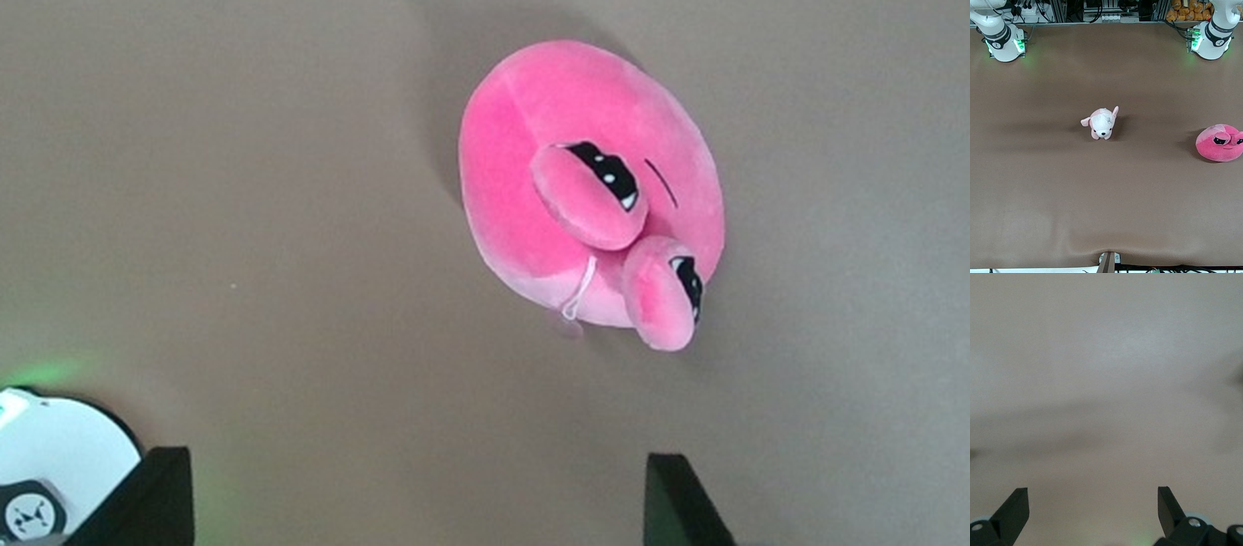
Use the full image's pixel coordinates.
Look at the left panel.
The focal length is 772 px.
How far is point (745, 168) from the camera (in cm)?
53.2
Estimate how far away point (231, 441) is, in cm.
65.3
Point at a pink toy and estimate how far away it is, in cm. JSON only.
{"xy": [592, 199], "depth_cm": 36.4}
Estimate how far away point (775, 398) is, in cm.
57.1
